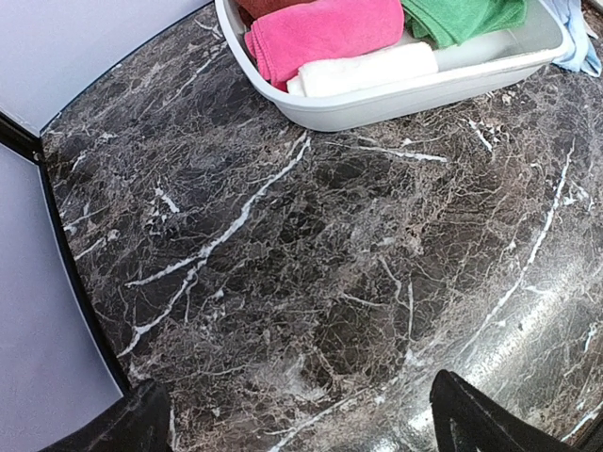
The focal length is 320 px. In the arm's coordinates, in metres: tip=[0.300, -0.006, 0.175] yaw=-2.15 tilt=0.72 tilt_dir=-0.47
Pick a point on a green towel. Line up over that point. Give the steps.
Green towel: pixel (448, 23)
Spot straight below the gripper: (319, 352)
Gap right in the picture ≈ 0.148 m
Gap up in the picture ≈ 0.294 m
Picture right, in the arm's axes = (cos(yaw), sin(yaw)) = (cos(-2.15), sin(-2.15)) = (-0.547, -0.837)
Picture up, in the arm's axes = (-sin(yaw), cos(yaw)) = (0.837, -0.547)
Move = gap right * picture right + gap up * picture up = 0.148 * (-0.547, -0.837) + 0.294 * (0.837, -0.547) = (0.165, -0.285) m
Target = tip + move = (0.300, -0.006) + (0.165, -0.285) = (0.465, -0.291) m
Distance to move = sqrt(0.165^2 + (-0.285)^2) = 0.329 m
Lined up already (within 0.02 m)? 0.329 >= 0.02, so no
